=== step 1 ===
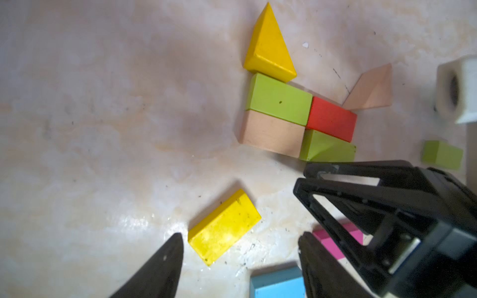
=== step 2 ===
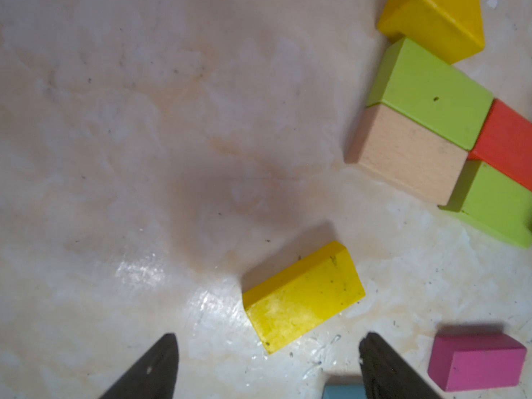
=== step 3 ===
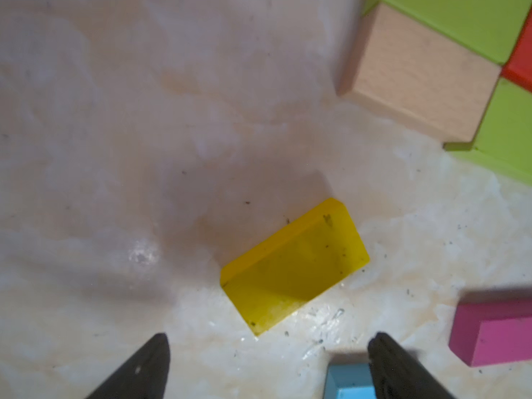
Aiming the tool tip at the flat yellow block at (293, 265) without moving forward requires 1.0cm to the right and 2.2cm up.
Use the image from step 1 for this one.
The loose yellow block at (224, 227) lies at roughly 14.5cm from the camera.
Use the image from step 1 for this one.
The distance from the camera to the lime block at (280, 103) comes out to 15.3cm.
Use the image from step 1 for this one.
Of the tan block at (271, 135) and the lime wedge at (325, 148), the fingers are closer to the tan block.
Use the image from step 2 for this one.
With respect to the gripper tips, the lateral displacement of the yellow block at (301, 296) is 1.7cm to the right.
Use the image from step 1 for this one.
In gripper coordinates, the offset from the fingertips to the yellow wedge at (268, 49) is 2.2cm to the right, 9.3cm up and 8.7cm forward.
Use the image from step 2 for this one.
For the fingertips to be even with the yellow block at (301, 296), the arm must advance 3.1cm.
